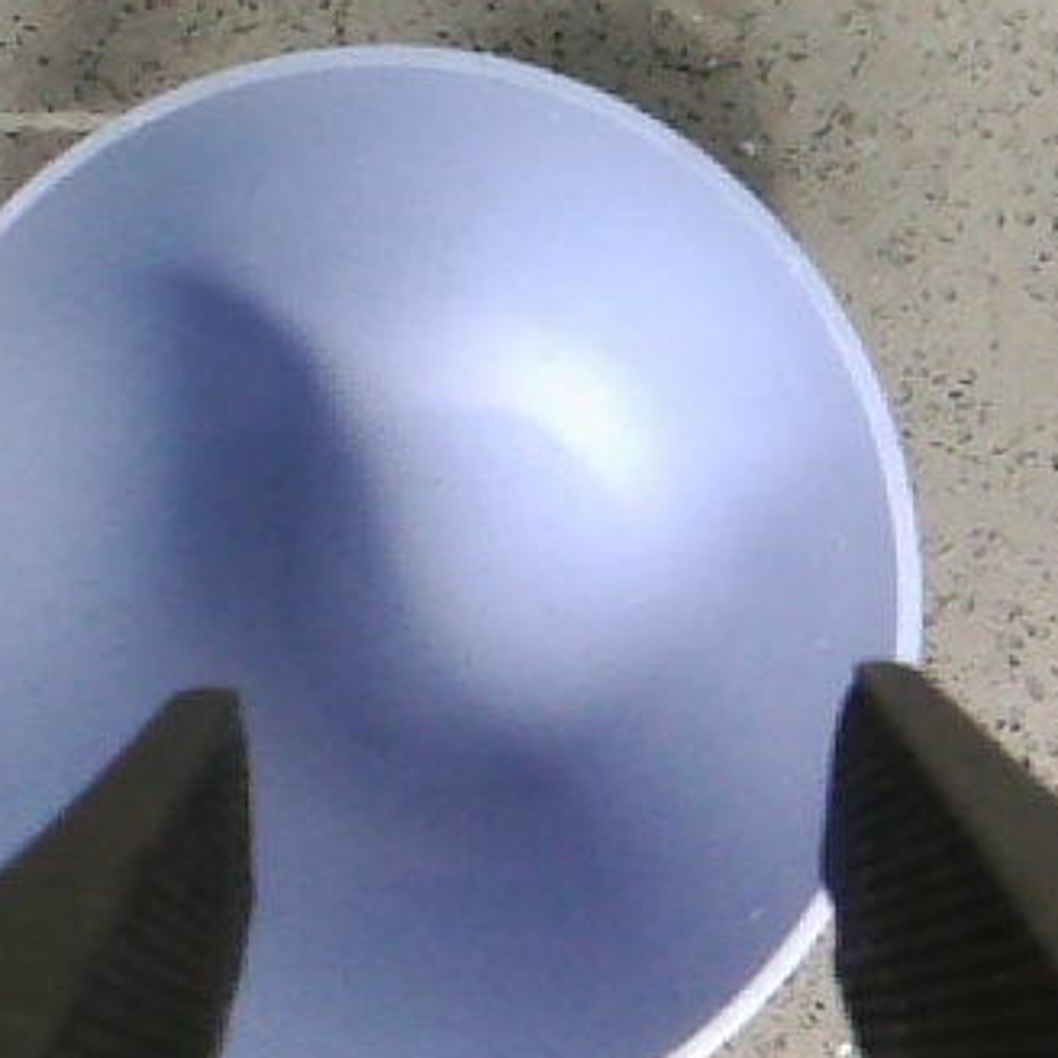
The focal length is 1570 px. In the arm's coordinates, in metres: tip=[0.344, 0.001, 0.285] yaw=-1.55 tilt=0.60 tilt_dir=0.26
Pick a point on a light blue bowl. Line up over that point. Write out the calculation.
Light blue bowl: at (385, 395)
Where the gripper would land: (693, 751)
Gap right in the picture ≈ -0.053 m
Gap up in the picture ≈ 0.062 m
Picture right, in the arm's axes = (cos(yaw), sin(yaw)) = (cos(-1.55), sin(-1.55)) = (0.021, -1.000)
Picture up, in the arm's axes = (-sin(yaw), cos(yaw)) = (1.000, 0.021)
Move = gap right × picture right + gap up × picture up = -0.053 × (0.021, -1.000) + 0.062 × (1.000, 0.021) = (0.061, 0.054) m
New position = tip + move = (0.344, 0.001) + (0.061, 0.054) = (0.405, 0.055) m
Length of the move = √(0.061² + 0.054²) = 0.081 m
Lined up to begin with (within 0.02 m)? 0.081 ≥ 0.02, so no
